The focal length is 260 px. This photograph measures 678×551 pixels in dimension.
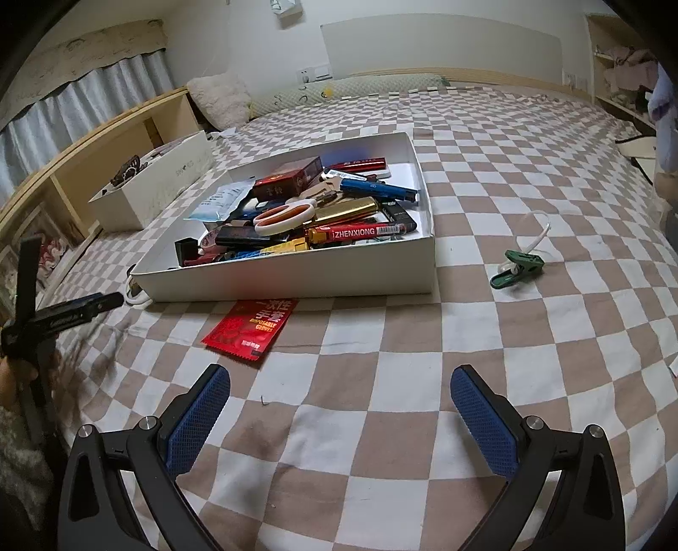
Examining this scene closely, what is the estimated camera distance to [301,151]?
36.2cm

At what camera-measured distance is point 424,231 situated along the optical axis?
222 millimetres

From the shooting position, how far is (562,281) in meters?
0.151

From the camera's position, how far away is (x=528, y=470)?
0.043 m

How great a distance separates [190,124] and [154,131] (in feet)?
0.771

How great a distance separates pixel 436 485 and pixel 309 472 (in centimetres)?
6.4

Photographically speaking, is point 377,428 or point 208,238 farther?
point 208,238

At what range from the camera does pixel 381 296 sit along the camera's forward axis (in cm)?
18.8

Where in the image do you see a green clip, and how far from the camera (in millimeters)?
(522, 269), 160 millimeters

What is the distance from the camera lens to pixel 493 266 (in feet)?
0.591

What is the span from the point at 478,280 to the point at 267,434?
0.176m

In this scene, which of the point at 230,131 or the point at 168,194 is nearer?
the point at 168,194

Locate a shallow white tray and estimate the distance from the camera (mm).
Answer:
(296,273), 181 mm

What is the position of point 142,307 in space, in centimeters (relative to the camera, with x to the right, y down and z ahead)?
(-24.7, 1.9, 25.5)

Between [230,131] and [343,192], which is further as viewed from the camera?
[230,131]

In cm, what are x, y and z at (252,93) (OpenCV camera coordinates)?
(-45.9, -101.9, 99.7)

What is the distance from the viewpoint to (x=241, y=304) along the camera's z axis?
21.7 cm

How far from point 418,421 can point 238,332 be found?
140 mm

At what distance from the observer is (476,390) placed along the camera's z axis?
85 millimetres
